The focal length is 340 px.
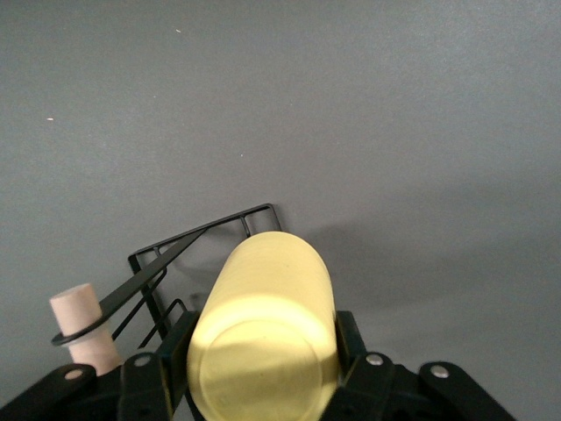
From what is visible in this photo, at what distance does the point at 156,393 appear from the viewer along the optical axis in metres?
0.091

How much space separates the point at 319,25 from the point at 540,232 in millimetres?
259

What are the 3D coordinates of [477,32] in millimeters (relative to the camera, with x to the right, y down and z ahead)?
(157, -144, 271)

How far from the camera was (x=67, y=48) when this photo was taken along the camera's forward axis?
10.80 inches

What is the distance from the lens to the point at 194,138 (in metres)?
0.284

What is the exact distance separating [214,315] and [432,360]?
0.861 ft

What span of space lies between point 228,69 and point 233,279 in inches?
7.68

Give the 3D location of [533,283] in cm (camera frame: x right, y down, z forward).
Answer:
(22.4, 6.4, 30.0)

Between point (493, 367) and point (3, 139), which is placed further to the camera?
point (493, 367)

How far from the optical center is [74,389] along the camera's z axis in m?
0.099

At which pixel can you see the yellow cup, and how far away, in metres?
(264, 333), 0.125 metres

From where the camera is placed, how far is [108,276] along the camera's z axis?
300 millimetres

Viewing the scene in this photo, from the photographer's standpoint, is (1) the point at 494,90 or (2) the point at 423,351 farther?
(2) the point at 423,351

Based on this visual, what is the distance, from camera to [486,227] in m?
0.293

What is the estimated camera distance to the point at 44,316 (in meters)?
0.305

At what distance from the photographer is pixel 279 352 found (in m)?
0.126

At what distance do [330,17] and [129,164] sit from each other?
20.5 cm
